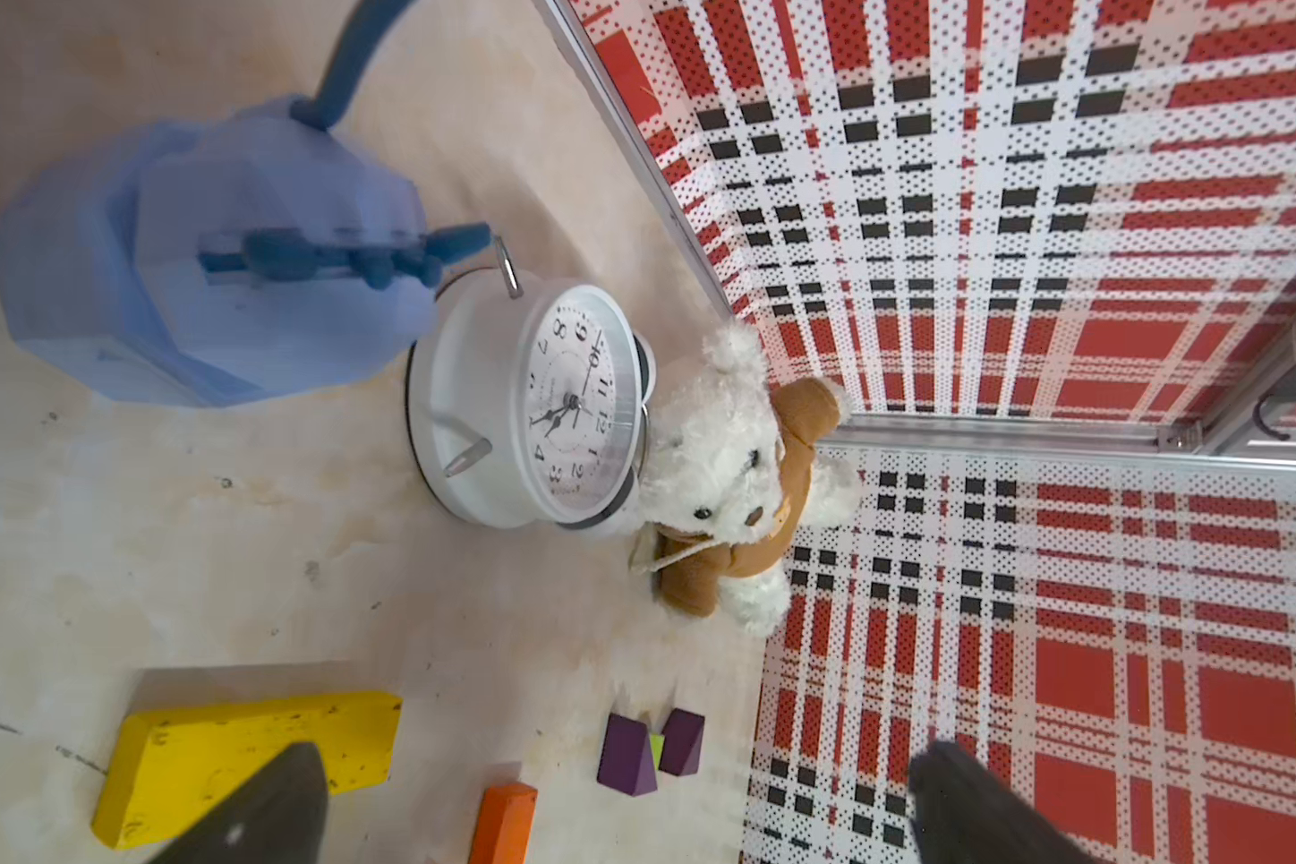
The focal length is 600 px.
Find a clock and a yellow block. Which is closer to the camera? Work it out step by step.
Clock: at (527, 371), depth ~ 23.0 cm
Yellow block: at (186, 756), depth ~ 16.9 cm
Compare the depths: 16.9 < 23.0
Closer to the camera: yellow block
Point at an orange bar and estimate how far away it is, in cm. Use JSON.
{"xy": [509, 804], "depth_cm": 29.9}
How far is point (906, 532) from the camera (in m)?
0.782
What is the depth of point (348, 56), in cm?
10.1
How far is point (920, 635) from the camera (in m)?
0.739
